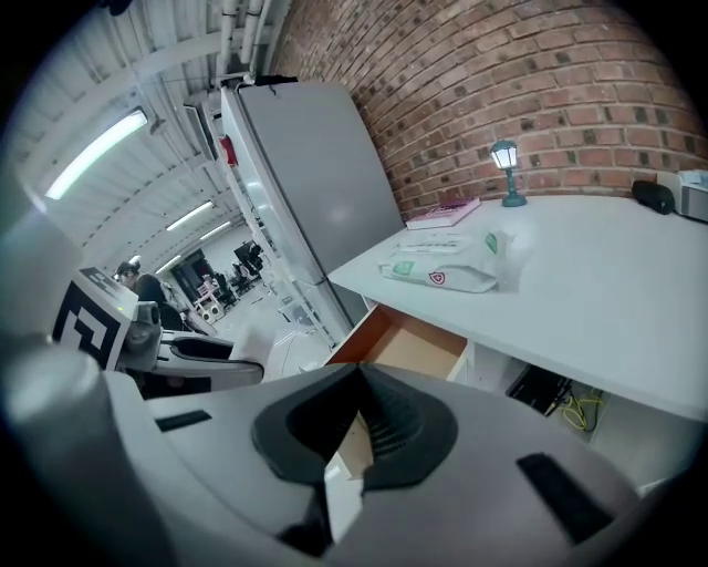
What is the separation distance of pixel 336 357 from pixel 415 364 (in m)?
0.212

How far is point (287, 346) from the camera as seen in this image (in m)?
1.578

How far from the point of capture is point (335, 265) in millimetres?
637

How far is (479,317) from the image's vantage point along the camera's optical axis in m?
0.137

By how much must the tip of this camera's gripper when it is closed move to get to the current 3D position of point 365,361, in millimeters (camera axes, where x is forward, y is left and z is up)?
(374, -32, -191)

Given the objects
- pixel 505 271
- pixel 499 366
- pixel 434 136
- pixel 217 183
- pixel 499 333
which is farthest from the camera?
pixel 217 183

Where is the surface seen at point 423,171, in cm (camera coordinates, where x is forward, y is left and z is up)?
(63.0, -28.7, 48.4)

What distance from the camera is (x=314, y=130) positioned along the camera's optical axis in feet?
1.654

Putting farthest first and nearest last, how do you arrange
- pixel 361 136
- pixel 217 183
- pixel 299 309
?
1. pixel 217 183
2. pixel 299 309
3. pixel 361 136

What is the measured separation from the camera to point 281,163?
0.470 m

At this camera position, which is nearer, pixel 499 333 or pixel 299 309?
pixel 499 333

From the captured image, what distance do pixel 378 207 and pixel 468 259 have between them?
2.111 ft

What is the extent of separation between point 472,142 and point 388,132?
39.3cm

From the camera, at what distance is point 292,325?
74.84 inches

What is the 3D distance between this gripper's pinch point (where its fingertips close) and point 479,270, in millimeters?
150

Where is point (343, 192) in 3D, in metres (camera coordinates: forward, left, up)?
(0.612, 0.055, 0.351)

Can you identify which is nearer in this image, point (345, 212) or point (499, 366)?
point (499, 366)

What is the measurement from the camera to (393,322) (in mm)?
513

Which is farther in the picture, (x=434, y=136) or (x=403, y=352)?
(x=434, y=136)

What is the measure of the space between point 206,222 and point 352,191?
13.724 ft

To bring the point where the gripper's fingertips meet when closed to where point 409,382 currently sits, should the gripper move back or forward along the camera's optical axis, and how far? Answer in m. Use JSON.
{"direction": "back", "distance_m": 0.029}

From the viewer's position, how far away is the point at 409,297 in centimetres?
21.5

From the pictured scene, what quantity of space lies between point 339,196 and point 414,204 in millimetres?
395

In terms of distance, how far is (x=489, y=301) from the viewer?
145mm

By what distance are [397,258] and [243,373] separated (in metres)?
0.228

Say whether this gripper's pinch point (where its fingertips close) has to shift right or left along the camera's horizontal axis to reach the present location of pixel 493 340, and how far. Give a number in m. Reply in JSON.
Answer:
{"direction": "right", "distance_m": 0.120}

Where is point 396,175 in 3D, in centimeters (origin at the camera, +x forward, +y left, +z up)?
(74.6, -19.5, 53.0)
